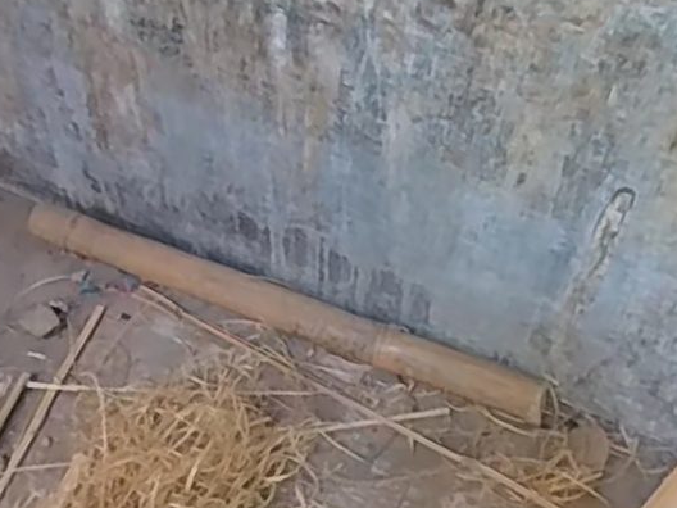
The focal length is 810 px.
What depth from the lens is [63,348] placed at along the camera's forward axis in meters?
1.245

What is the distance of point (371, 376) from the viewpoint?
1.205 metres

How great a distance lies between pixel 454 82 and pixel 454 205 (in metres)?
0.175

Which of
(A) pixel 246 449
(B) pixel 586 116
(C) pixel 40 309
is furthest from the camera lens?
(C) pixel 40 309

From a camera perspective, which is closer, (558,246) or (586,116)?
(586,116)

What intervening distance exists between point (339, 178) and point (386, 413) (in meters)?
0.348

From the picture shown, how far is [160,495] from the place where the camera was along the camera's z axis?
92.7cm

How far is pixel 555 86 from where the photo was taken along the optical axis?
0.839 meters

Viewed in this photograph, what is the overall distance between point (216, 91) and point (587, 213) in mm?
506

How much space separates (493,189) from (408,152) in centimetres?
11.2

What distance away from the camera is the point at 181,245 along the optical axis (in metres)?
1.341

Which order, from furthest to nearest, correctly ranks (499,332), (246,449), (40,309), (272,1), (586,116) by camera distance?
(40,309) > (499,332) > (246,449) > (272,1) > (586,116)

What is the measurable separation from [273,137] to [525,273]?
0.376 m

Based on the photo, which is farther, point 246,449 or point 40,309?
point 40,309

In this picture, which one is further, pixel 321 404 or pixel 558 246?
pixel 321 404

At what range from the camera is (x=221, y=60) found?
40.64 inches

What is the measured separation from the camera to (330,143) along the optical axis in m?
1.037

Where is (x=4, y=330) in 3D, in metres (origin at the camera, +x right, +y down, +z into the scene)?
(-0.526, 0.120, 1.272)

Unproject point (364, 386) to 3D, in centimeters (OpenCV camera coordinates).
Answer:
(3.9, 19.6, 119.0)

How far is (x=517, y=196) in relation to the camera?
0.958 metres

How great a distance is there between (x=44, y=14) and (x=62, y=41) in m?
0.042

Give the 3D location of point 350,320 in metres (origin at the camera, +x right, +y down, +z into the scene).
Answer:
(0.018, 0.099, 1.206)

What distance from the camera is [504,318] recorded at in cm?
110.4
